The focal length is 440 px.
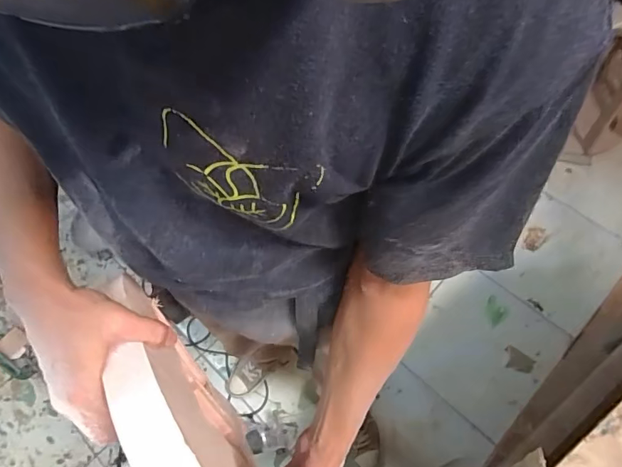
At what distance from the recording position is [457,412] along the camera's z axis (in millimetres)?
1217

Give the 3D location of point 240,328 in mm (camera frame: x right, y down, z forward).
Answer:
(-87, 119, 545)

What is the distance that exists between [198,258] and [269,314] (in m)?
0.159

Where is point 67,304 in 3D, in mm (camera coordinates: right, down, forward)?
(-197, 58, 355)

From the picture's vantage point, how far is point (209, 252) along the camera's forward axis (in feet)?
1.201

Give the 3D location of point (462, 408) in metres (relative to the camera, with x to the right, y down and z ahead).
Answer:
(0.429, 0.496, 1.219)

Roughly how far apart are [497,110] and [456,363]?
1.232 meters

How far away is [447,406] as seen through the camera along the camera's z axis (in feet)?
4.041

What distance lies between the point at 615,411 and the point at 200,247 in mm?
564

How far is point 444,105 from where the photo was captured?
0.645ft

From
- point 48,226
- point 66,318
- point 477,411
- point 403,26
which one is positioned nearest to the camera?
point 403,26

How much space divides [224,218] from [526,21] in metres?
0.238

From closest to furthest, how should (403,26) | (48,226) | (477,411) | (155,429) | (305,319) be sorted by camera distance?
(403,26) < (155,429) < (48,226) < (305,319) < (477,411)

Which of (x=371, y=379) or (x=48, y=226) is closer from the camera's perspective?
(x=48, y=226)

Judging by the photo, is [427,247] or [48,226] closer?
[427,247]

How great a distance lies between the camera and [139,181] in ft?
0.966

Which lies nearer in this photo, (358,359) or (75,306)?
(75,306)

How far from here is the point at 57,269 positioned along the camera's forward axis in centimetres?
37.0

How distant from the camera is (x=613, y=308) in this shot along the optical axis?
1.285m

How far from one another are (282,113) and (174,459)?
0.807ft

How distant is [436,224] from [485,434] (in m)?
1.109

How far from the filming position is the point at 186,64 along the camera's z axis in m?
0.188

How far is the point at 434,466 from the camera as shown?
1131 mm
